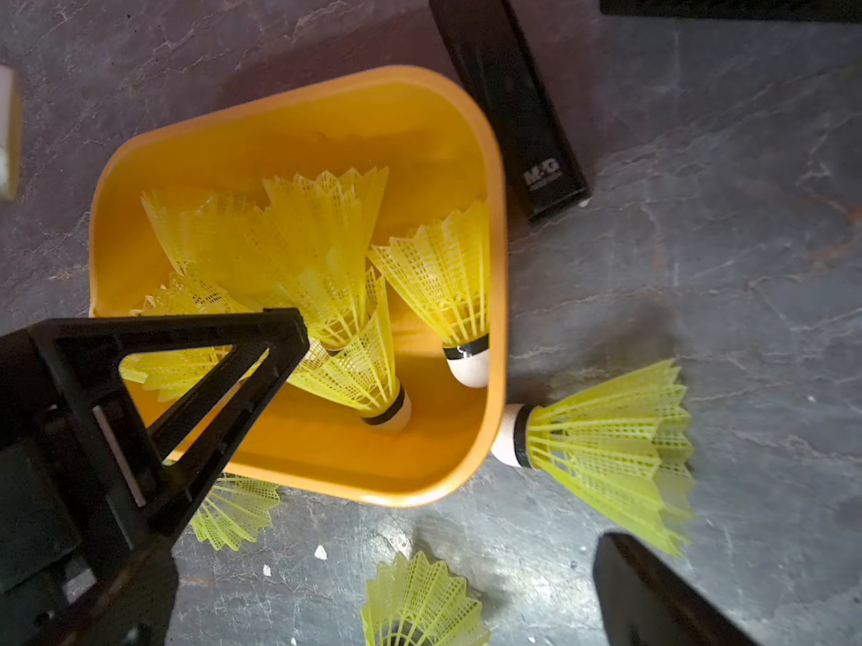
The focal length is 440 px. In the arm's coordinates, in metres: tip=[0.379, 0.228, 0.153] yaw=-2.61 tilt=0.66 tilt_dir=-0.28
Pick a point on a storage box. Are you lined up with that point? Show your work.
Storage box: pixel (280, 125)
Going straight down, the gripper lands at: (482, 462)
Offset right in the image ≈ -0.102 m
Offset up in the image ≈ 0.135 m
Image right, in the arm's axes = (cos(yaw), sin(yaw)) = (cos(-2.61), sin(-2.61)) = (-0.862, -0.507)
Image up, in the arm's axes = (-sin(yaw), cos(yaw)) = (0.507, -0.862)
Move = offset right × image right + offset up × image up = -0.102 × (-0.862, -0.507) + 0.135 × (0.507, -0.862) = (0.156, -0.065) m
New position = tip + move = (0.379, 0.228) + (0.156, -0.065) = (0.535, 0.163) m
Distance to move = √(0.156² + (-0.065)²) = 0.169 m
Lined up (within 0.02 m)? 0.169 ≥ 0.02, so no
